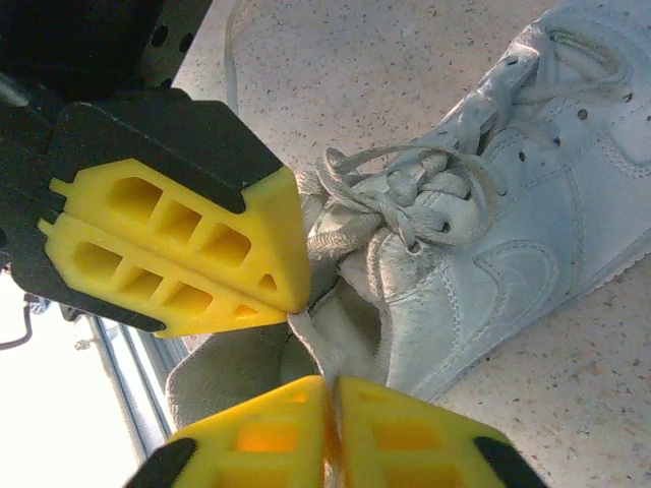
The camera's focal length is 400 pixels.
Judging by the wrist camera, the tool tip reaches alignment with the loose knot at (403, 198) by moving up.
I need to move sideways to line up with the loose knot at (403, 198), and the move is 0.9 inches to the right.
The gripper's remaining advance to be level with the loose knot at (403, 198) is 2.0 inches.
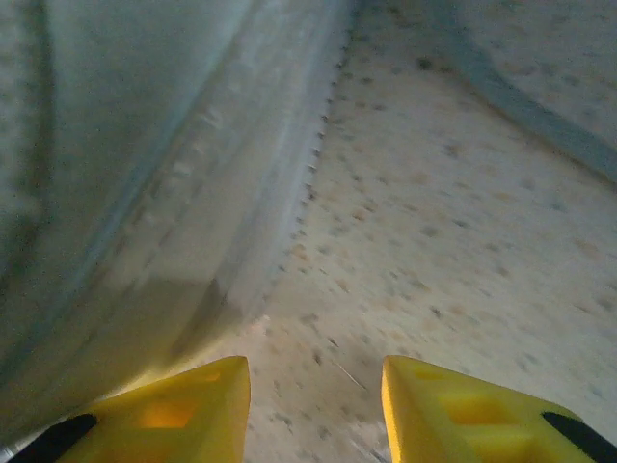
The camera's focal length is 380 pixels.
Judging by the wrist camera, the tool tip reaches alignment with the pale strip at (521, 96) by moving up.
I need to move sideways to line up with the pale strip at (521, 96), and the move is 2.1 inches to the right.
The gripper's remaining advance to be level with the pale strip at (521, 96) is 1.3 inches.
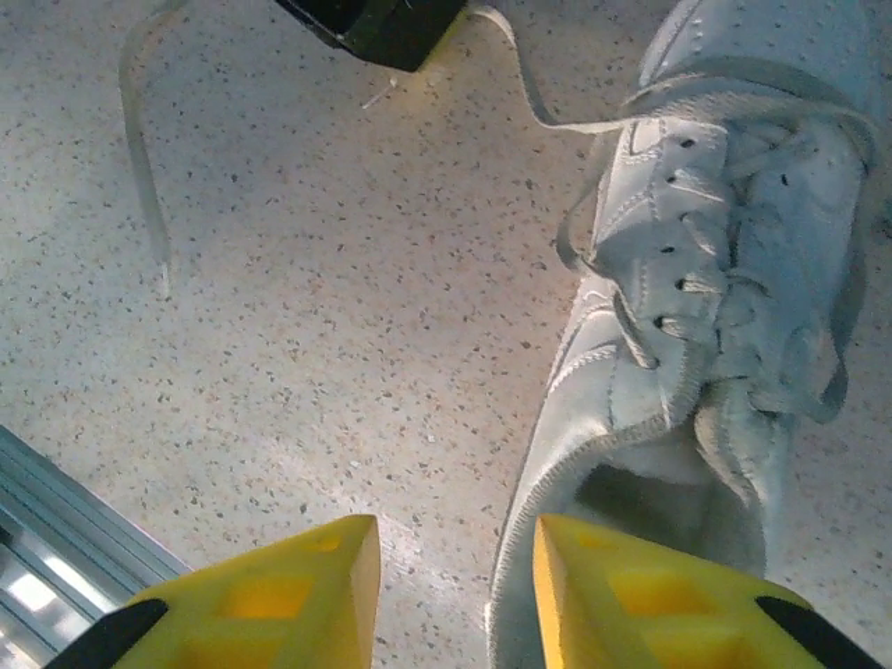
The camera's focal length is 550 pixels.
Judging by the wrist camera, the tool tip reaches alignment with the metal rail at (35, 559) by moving down.
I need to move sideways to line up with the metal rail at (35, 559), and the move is 9.4 inches to the left.
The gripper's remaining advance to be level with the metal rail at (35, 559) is 6.0 inches.
